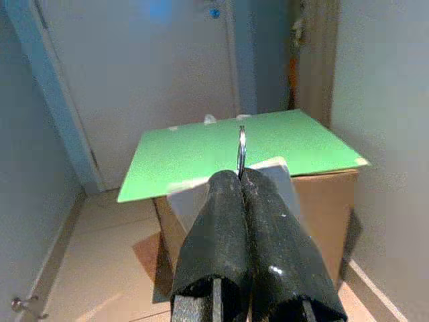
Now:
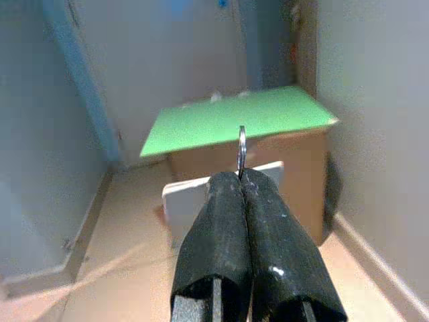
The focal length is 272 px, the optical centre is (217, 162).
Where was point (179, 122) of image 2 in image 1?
[168, 151]
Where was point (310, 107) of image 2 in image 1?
[325, 139]
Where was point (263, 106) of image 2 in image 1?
[268, 134]
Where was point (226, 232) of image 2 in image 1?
on the gripper
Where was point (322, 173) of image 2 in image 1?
[343, 220]
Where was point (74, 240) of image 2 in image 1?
[29, 293]
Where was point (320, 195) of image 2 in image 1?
[337, 244]
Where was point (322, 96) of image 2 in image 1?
[337, 125]
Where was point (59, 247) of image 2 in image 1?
[7, 309]
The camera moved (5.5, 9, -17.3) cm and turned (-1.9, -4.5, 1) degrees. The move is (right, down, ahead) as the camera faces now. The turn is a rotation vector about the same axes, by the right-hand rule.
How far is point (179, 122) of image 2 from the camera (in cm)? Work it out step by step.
Match in image 1: (168, 151)
Lens distortion: small
Corrected for the turn = (168, 151) rotated by (1.9, 4.5, -1) degrees = (189, 143)
Disparity in y = 143 - 122 = 21 px
Pixels from centre = 143 - 162 = -19 px
Depth = (focal length * move down - pixels from centre * move ahead) / disparity = (272 * 9 - (-19) * (-17.3)) / 21 = (2448 - 328.7) / 21 = 2119.3 / 21 = 100.9 cm
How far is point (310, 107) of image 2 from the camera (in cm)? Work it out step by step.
Match in image 1: (325, 139)
Lens distortion: small
Corrected for the turn = (325, 139) rotated by (1.9, 4.5, -1) degrees = (351, 127)
Disparity in x = 351 - 310 = 41 px
Pixels from centre = 351 - 217 = 134 px
Depth = (focal length * move right - pixels from centre * move ahead) / disparity = (272 * 5.5 - 134 * (-17.3)) / 41 = (1496 - (-2318.2)) / 41 = 3814.2 / 41 = 93.0 cm
